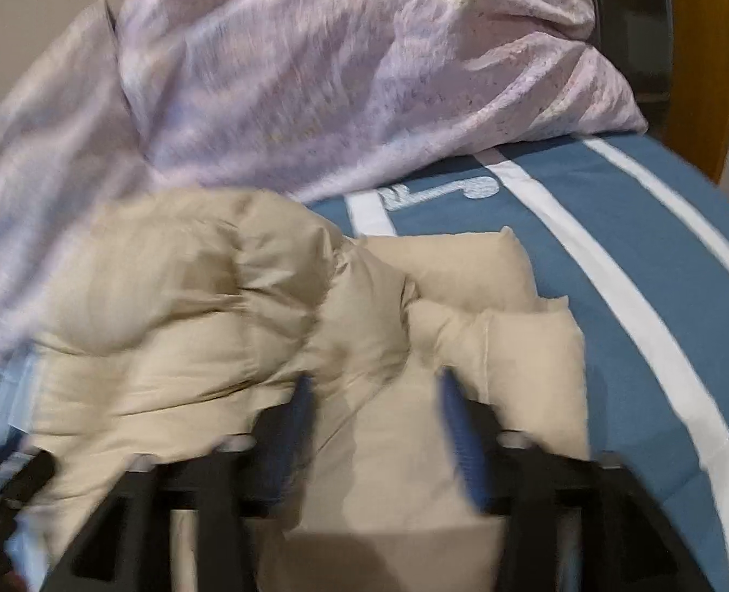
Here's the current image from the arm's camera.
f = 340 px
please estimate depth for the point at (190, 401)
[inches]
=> 4 inches
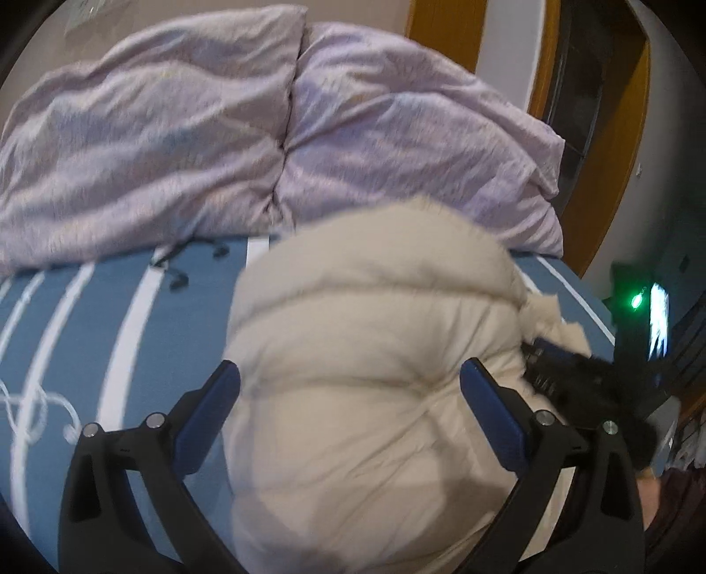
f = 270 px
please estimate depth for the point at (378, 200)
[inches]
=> 14 inches
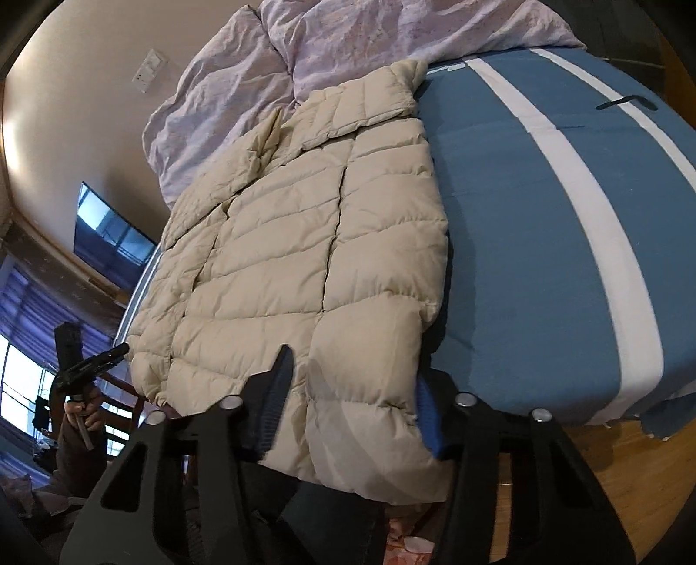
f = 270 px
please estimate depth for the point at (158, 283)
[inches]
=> 15 inches
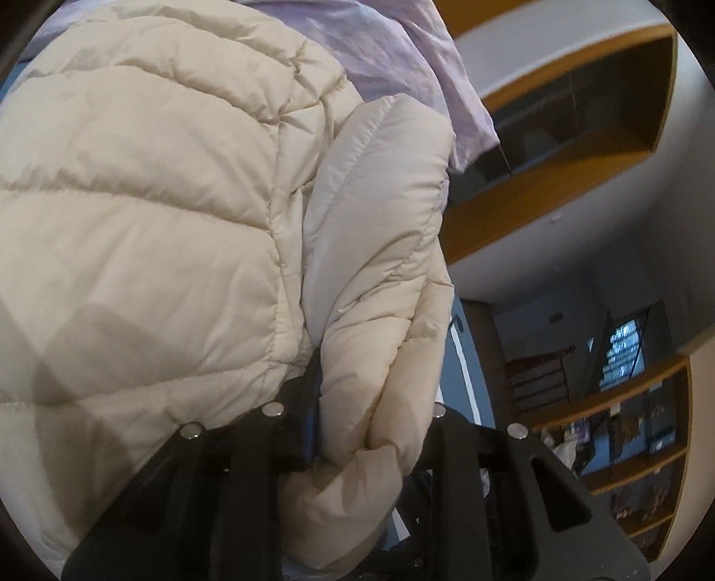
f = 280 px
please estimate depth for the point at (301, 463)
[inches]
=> 3 inches
